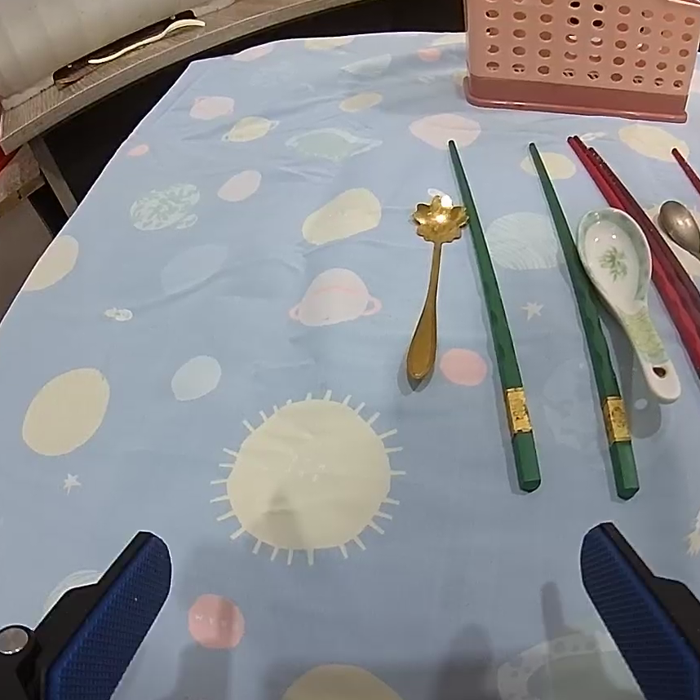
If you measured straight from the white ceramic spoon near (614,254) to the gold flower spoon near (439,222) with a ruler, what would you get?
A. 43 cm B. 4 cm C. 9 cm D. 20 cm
C.
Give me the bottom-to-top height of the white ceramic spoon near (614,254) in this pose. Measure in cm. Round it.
2 cm
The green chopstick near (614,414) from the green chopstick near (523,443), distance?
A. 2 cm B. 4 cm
B.
